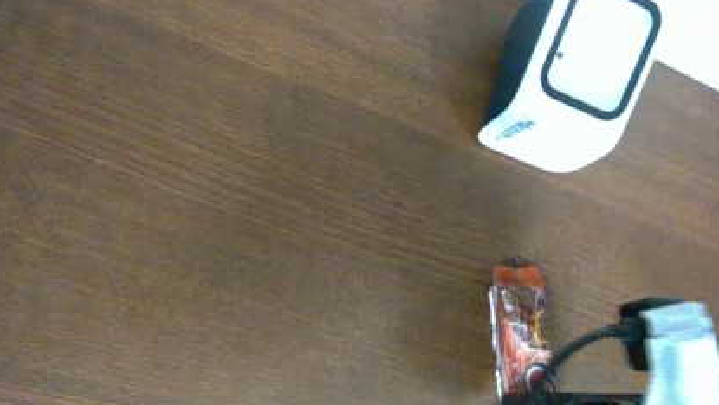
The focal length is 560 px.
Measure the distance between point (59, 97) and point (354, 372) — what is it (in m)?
0.27

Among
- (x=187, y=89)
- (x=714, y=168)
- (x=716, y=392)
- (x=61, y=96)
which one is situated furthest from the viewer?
(x=714, y=168)

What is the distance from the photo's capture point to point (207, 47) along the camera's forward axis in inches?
15.32

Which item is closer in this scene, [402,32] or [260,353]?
[260,353]

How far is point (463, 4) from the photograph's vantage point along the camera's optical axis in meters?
0.47

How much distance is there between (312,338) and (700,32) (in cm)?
40.6

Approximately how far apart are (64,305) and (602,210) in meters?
0.42

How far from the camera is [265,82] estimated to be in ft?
1.31

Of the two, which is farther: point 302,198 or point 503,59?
point 503,59

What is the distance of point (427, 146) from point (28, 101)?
0.28 meters

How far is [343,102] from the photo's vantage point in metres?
0.42

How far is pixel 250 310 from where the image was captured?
14.58 inches

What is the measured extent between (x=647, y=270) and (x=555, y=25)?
9.23 inches

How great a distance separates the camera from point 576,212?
477 mm

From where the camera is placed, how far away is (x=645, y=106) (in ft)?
1.71

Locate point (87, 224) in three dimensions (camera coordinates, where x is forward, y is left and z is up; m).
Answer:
(0.343, 0.171, -0.014)

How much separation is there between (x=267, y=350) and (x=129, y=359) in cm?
8.8

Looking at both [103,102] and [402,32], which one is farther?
[402,32]

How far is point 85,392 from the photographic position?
12.86 inches

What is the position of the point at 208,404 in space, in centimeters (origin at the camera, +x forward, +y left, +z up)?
(35.1, 9.8, -13.1)

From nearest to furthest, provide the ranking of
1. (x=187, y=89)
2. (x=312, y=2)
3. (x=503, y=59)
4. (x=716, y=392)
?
1. (x=716, y=392)
2. (x=187, y=89)
3. (x=312, y=2)
4. (x=503, y=59)

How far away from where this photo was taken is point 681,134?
0.53 metres

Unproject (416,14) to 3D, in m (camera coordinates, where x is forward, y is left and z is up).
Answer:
(0.453, -0.044, 0.146)
